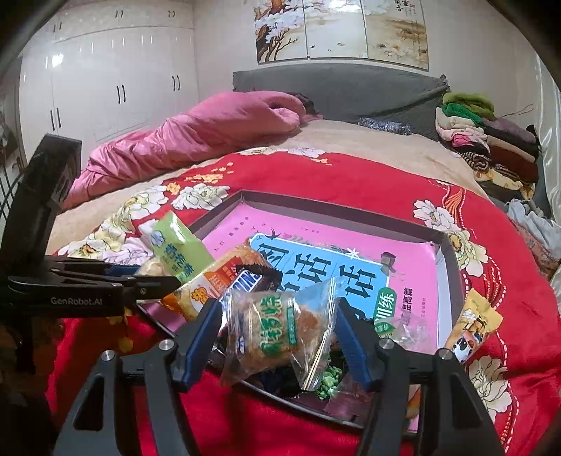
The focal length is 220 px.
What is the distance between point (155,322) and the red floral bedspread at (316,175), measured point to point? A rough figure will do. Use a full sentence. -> The real-world distance between point (155,322) and the red floral bedspread at (316,175) is approximately 40 cm.
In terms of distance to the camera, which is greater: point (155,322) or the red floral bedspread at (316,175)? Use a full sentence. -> Of point (155,322) and the red floral bedspread at (316,175), the one with the larger depth is the red floral bedspread at (316,175).
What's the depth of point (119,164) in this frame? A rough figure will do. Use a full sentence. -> The depth of point (119,164) is 55 cm.
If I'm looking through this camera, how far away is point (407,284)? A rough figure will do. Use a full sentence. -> Measured from the camera, point (407,284) is 19 cm away.
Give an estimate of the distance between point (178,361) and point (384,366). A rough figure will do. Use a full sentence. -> The 3D distance between point (178,361) and point (384,366) comes to 7 cm.
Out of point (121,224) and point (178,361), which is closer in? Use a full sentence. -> Of point (121,224) and point (178,361), nearest the camera position is point (178,361).
